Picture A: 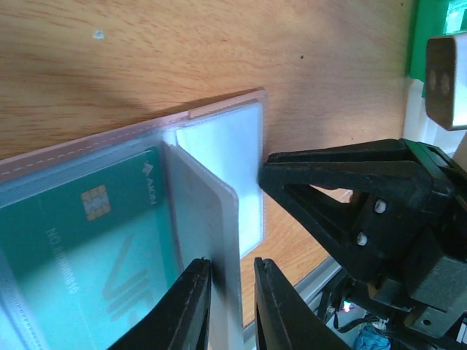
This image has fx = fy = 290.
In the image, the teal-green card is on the left.
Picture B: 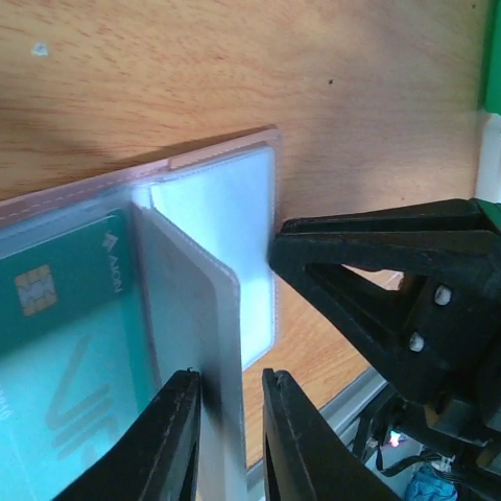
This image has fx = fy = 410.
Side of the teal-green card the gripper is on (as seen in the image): right
